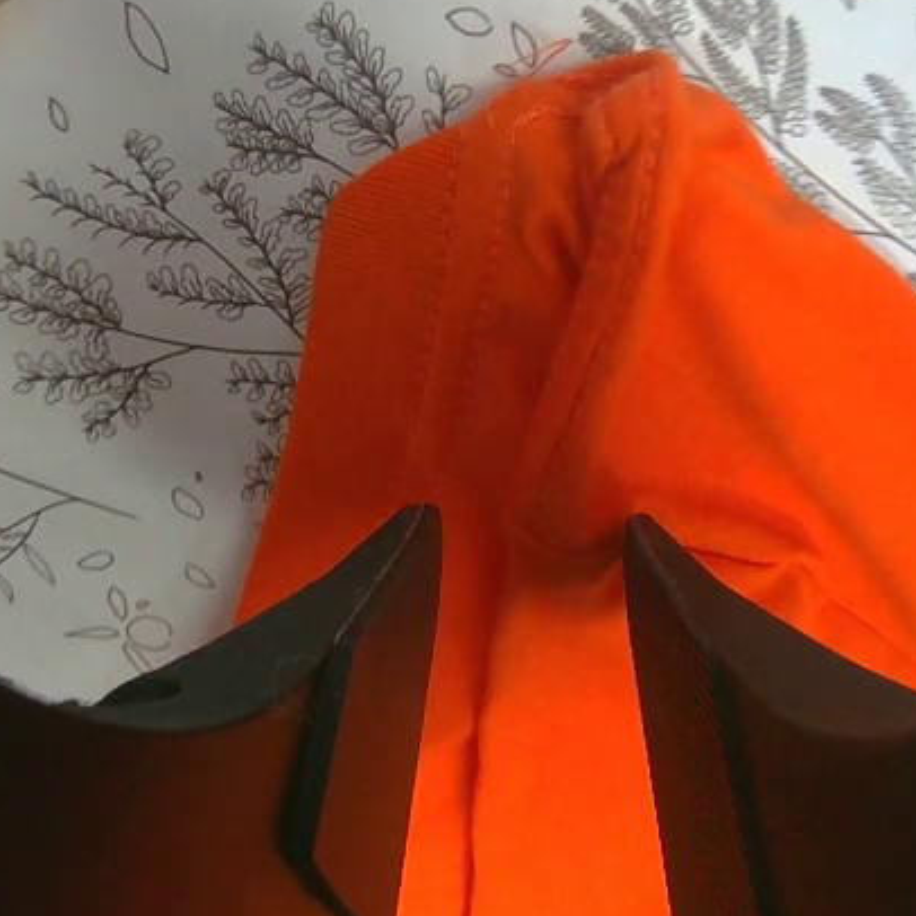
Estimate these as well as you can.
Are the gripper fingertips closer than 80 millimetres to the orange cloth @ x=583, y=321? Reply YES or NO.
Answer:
YES
